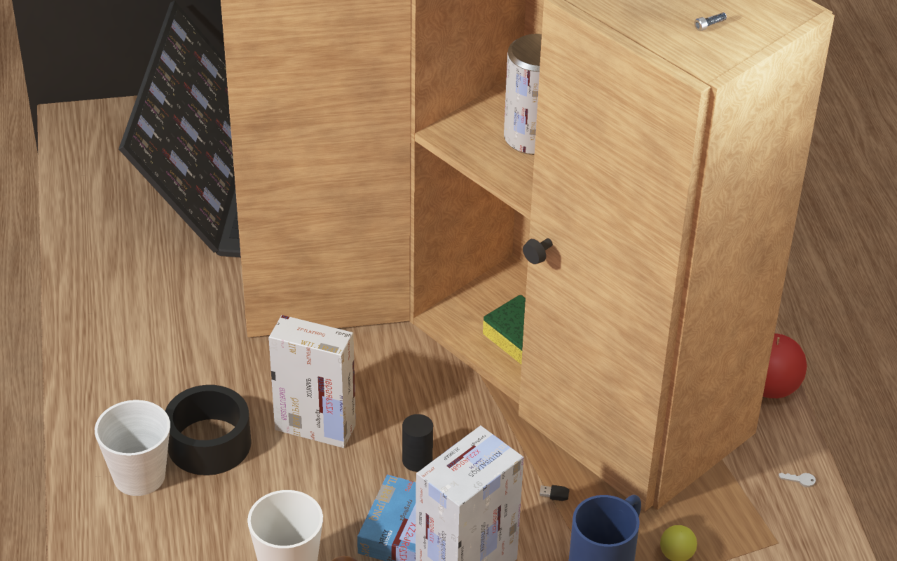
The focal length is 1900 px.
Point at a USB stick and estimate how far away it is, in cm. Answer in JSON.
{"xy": [555, 492], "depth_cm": 212.2}
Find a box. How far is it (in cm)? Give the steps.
Location: (391, 522)
Endpoints: (367, 517), (415, 518)
Size in the image = √((415 − 367)² + (518 − 517)²) = 48 px
True size ≈ 5.3 cm
Distance = focal length × true size / size in the image = 1900 × 5.3 / 48 = 209.8 cm
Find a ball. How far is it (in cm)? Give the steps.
Location: (678, 543)
Endpoints: (660, 543), (696, 543)
Size in the image = 696 − 660 = 36 px
True size ≈ 3.9 cm
Distance = focal length × true size / size in the image = 1900 × 3.9 / 36 = 205.8 cm
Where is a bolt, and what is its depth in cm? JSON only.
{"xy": [709, 21], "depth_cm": 177.9}
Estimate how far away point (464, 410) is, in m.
2.22
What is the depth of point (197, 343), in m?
2.30
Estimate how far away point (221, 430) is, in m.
2.19
